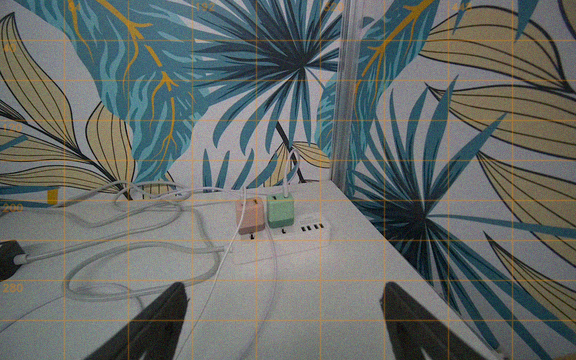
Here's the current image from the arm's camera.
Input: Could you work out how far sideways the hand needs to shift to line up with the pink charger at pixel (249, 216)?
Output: left by 0.052 meters
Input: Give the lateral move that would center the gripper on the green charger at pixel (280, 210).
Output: left by 0.007 meters
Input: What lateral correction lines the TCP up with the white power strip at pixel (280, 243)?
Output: left by 0.007 meters
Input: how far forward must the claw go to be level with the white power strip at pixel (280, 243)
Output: 0.172 meters
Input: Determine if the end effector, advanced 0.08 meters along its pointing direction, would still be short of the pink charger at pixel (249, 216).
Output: yes
